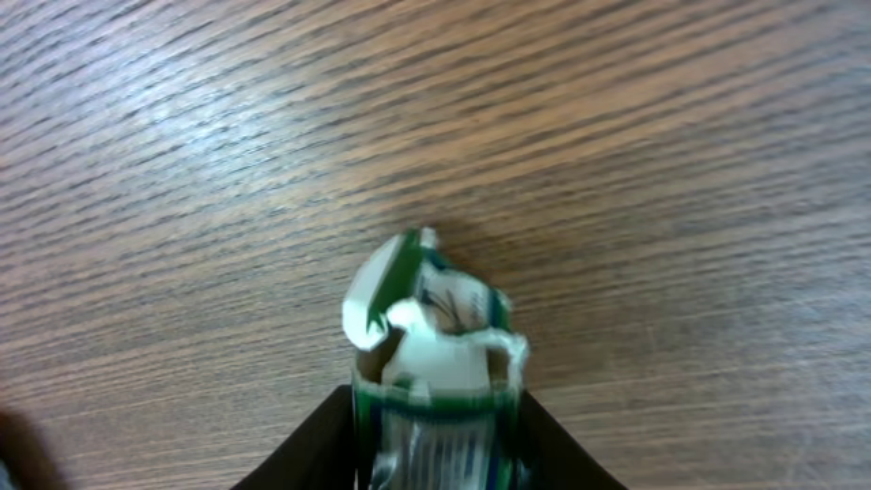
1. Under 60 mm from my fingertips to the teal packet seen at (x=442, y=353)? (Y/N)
Y.
